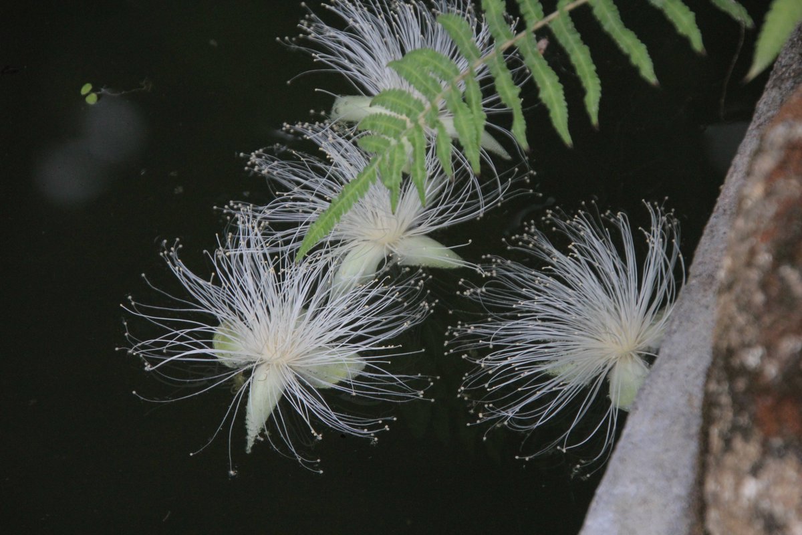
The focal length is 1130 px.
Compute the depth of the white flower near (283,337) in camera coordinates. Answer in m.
0.286 metres.
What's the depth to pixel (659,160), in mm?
288 millimetres.
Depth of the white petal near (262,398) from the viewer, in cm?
27.9 centimetres.
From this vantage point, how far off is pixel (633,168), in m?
0.289 metres.
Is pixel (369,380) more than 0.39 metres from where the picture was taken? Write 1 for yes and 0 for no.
0
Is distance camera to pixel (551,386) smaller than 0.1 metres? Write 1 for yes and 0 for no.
0
